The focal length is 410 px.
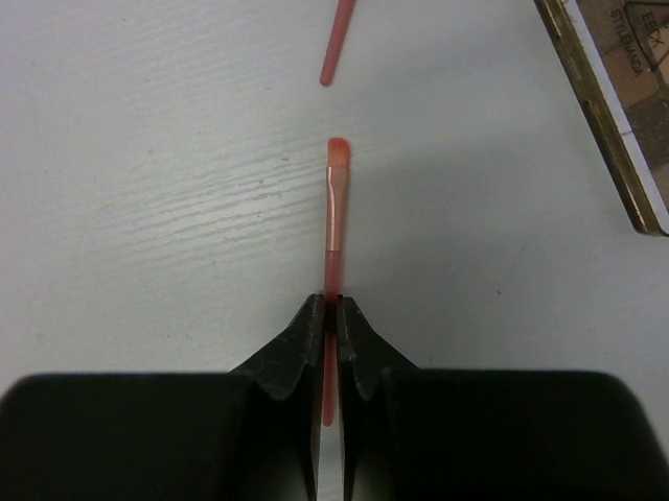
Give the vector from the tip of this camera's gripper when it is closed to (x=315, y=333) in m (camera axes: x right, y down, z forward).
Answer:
(-0.004, 0.002, -0.038)

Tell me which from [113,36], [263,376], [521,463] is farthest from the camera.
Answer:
[113,36]

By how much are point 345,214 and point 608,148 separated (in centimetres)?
9.3

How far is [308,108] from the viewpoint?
14.4cm

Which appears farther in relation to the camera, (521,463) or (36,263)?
(36,263)

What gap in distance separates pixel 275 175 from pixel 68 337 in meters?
0.10

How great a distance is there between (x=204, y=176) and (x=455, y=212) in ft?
0.30

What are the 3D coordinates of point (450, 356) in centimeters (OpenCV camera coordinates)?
(4.4, 4.0, 15.1)

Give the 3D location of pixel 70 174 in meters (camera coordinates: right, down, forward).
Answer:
(-0.095, -0.027, 0.148)

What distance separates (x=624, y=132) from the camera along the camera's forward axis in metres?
0.14

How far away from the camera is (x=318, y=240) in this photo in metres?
0.15

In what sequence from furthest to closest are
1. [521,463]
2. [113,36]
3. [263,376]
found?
[113,36] → [263,376] → [521,463]

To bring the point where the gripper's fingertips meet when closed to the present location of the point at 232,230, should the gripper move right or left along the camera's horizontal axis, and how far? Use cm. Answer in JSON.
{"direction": "left", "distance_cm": 3.6}

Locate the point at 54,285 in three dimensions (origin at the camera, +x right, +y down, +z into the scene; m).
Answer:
(-0.104, 0.014, 0.153)

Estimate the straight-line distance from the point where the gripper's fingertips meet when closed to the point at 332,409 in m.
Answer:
0.04

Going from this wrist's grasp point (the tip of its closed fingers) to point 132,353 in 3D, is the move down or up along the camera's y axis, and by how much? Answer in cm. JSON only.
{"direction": "down", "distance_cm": 1.9}

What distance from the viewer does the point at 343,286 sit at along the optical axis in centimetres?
15.0

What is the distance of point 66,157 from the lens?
14.8 centimetres

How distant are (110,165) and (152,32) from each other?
0.160 ft

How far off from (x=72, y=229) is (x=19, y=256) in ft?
0.08

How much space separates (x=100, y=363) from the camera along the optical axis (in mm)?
156

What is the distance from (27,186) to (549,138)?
0.19 meters

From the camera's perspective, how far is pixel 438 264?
0.15 m

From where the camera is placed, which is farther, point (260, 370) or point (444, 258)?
point (444, 258)

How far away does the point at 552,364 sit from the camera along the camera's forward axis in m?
0.15

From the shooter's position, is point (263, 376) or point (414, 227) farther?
point (414, 227)

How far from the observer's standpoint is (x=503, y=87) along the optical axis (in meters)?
0.14
